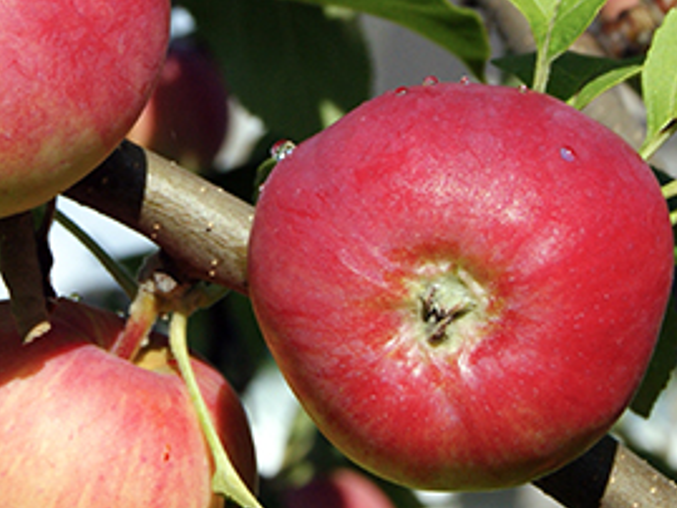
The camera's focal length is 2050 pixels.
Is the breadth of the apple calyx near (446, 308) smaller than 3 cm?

yes

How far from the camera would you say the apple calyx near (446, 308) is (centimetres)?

34.0

